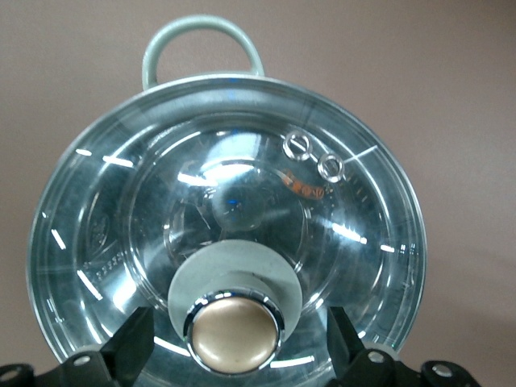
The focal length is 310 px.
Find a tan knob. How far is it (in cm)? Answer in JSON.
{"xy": [234, 332], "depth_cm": 13.3}
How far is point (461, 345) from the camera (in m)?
0.37
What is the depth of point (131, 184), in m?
0.19
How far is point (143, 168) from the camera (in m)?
0.18
